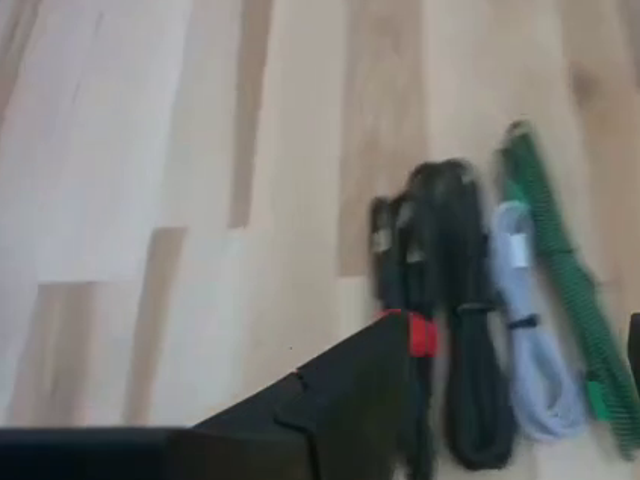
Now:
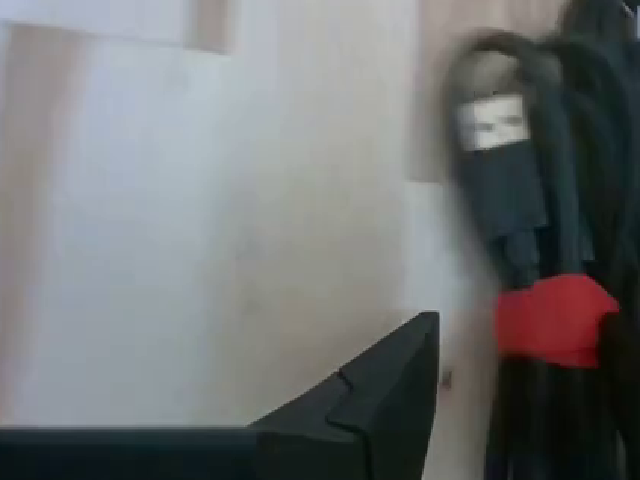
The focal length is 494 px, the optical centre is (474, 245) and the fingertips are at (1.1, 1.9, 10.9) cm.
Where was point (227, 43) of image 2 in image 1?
[249, 219]
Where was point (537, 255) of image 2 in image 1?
[395, 299]
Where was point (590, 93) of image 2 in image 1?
[422, 219]
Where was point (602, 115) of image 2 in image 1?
[426, 229]
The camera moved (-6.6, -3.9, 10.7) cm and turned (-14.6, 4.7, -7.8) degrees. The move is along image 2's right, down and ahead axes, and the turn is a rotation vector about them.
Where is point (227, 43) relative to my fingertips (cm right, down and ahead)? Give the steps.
Same point in image 1: (249, 219)
Lens distortion: small
Without the rotation = (249, 219) rotated by (14.6, -4.7, 7.8) degrees = (199, 47)
Shift in x = 199 − 227 = -28 px
Pixels from centre = 199 − 474 = -275 px
Depth = (focal length × move right − pixels from centre × move ahead) / shift = (494 × (-6.6) − (-275) × 10.7) / (-28) = (-3260.4 − (-2942.5)) / (-28) = -317.9 / (-28) = 11.4 cm
Right of the camera = (x − centre x) × depth / focal length = (227 − 474) × 11.4 / 494 = -5.7 cm
Down from the camera = (y − centre y) × depth / focal length = (43 − 245) × 11.4 / 494 = -4.7 cm
Offset = (right, down, depth) − fingertips = (-5.7, -4.7, 11.4) − (1.1, 1.9, 10.9) = (-6.8, -6.6, 0.5) cm
If I closed now, would that point be between the fingertips? no
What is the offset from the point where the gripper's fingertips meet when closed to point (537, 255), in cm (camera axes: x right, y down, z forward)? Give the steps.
Same point in image 1: (395, 299)
Lens distortion: small
Without the rotation = (395, 299) rotated by (14.6, -4.7, 7.8) degrees = (354, 158)
Shift in x = 354 − 537 = -183 px
Pixels from centre = 354 − 474 = -120 px
Depth = (focal length × move right − pixels from centre × move ahead) / shift = (494 × (-6.6) − (-120) × 10.7) / (-183) = (-3260.4 − (-1284)) / (-183) = -1976.4 / (-183) = 10.8 cm
Right of the camera = (x − centre x) × depth / focal length = (537 − 474) × 10.8 / 494 = 1.4 cm
Down from the camera = (y − centre y) × depth / focal length = (255 − 245) × 10.8 / 494 = 0.2 cm
Offset = (right, down, depth) − fingertips = (1.4, 0.2, 10.8) − (1.1, 1.9, 10.9) = (0.3, -1.7, -0.1) cm
If I closed now, would that point be between the fingertips? maybe
